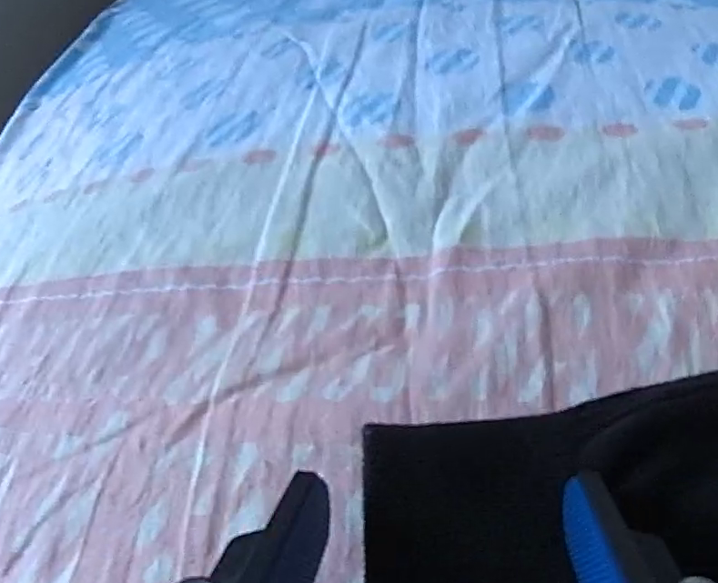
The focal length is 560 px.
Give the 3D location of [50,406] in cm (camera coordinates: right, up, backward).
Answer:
(-11.3, -3.8, -17.6)

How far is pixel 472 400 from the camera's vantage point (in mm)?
144

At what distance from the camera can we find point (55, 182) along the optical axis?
28.2cm

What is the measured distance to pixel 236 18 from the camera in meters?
0.39

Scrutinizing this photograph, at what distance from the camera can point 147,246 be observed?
0.22 m

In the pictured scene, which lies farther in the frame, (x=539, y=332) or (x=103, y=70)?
(x=103, y=70)

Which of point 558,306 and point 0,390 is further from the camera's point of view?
point 0,390

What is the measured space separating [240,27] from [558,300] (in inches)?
12.76

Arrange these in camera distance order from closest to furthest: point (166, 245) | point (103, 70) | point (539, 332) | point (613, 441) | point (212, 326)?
point (613, 441)
point (539, 332)
point (212, 326)
point (166, 245)
point (103, 70)

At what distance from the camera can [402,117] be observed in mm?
240

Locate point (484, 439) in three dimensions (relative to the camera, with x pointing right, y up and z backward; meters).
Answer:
(0.028, -0.033, -0.120)

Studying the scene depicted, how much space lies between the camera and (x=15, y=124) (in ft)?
1.25

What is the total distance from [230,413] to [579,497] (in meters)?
0.10

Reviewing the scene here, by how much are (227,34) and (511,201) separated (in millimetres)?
278

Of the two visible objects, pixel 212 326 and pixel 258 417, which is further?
pixel 212 326

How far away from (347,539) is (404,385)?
0.150 feet

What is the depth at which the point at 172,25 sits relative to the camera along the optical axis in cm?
42.7

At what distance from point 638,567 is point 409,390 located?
0.09 meters

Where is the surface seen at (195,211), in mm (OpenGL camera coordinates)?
(-70, 34, -227)

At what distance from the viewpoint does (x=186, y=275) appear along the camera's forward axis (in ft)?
0.66

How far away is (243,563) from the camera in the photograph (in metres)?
0.08

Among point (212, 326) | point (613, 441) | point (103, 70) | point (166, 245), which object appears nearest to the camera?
point (613, 441)

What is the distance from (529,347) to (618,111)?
0.13 m
